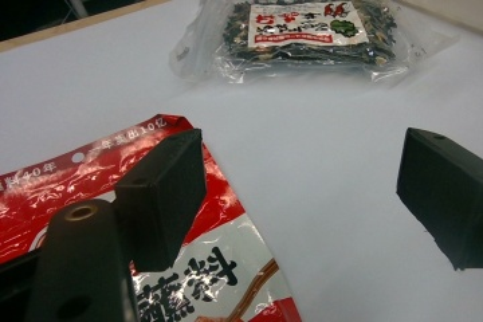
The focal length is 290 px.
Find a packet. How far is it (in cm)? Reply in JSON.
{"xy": [251, 38], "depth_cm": 29.5}
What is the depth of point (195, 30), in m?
0.332
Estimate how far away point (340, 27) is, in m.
0.301
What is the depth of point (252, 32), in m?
0.301
